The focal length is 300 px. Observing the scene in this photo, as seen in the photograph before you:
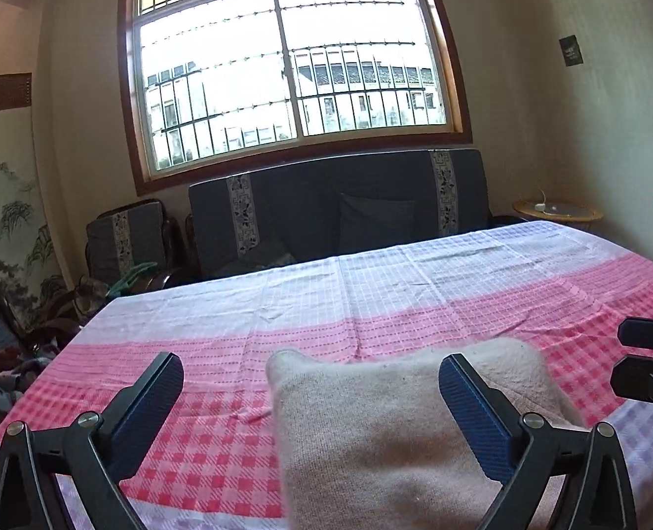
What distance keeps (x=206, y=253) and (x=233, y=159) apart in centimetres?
54.9

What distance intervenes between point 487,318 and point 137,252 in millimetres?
1666

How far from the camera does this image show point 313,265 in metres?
0.688

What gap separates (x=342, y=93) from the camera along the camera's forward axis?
169.9cm

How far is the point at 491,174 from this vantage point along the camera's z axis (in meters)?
1.678

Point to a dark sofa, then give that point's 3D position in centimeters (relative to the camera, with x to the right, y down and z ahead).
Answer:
(333, 208), at (3.7, -27.5, 146.6)

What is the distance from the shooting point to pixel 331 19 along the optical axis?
1.502 metres

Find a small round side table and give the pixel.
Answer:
(556, 213)

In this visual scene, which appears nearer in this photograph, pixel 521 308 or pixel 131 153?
pixel 521 308

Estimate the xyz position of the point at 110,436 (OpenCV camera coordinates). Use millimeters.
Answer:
(-57, 46, 56)

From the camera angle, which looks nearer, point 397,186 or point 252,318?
point 252,318

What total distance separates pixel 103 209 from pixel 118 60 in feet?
3.264

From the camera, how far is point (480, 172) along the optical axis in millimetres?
1471

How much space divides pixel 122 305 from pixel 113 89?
159.0 centimetres

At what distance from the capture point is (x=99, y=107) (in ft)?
4.320

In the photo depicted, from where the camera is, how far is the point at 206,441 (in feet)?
0.819

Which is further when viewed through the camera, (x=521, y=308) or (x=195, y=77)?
(x=195, y=77)

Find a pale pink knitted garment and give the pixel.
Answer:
[383,435]

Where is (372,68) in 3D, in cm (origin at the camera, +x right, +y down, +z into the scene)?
(31.5, -127.6, 165.5)

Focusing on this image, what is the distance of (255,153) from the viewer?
157.6 centimetres
